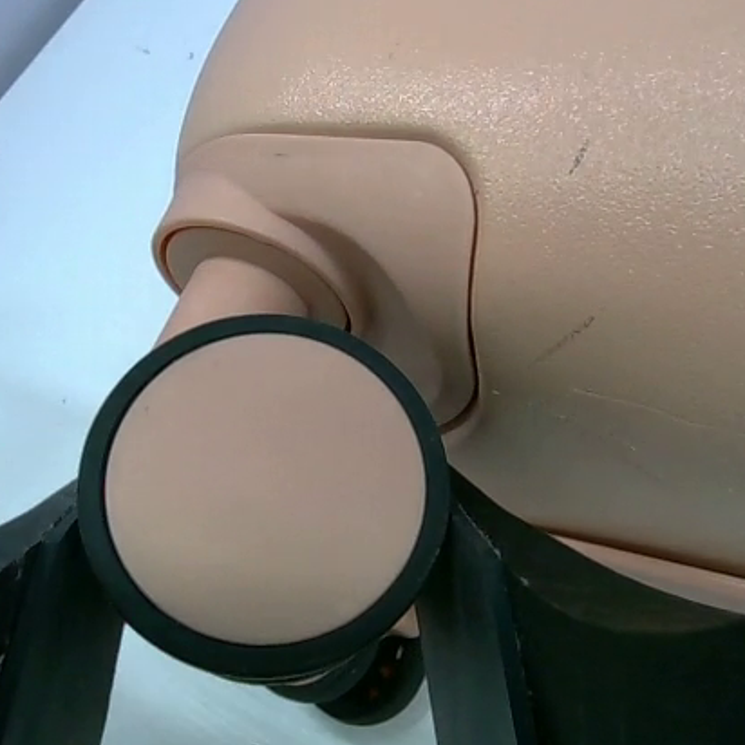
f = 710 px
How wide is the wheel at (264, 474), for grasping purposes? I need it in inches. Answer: Close to 2.1 inches.
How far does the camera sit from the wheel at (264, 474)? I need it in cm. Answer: About 10.5 centimetres from the camera.
